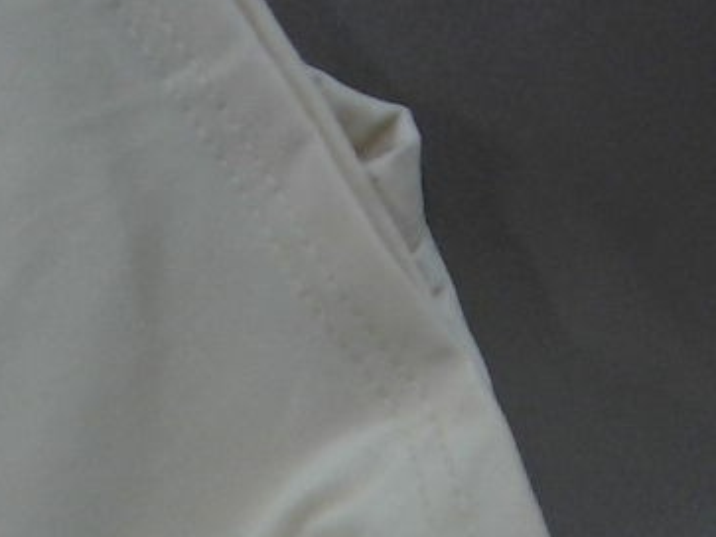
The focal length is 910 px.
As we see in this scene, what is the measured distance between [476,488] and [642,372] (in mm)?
49

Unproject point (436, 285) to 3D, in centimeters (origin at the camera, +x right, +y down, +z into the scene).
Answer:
(1.4, 0.3, 16.8)

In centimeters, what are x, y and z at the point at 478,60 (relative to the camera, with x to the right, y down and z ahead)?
(2.2, -3.8, 17.1)

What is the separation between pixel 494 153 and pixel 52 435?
0.09 m

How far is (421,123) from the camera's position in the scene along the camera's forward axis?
0.561 ft

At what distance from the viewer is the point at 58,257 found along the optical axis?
15.5 centimetres

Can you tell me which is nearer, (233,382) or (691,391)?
(233,382)

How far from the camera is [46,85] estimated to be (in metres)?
0.16

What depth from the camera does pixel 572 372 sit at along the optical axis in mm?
174

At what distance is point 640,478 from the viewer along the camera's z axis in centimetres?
17.6

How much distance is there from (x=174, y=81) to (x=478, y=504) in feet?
0.29

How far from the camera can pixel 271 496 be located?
15.0 cm

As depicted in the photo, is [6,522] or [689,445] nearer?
[6,522]

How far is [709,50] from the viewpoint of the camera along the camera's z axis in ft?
0.57

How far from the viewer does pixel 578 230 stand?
0.17 m

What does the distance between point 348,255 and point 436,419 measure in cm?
3.1

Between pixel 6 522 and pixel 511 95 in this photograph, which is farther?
pixel 511 95

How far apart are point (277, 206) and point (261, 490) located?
48 millimetres

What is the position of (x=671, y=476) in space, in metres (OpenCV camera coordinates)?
(0.060, 0.040, 0.176)

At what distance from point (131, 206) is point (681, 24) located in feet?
0.34

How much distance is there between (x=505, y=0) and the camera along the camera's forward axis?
0.17 meters
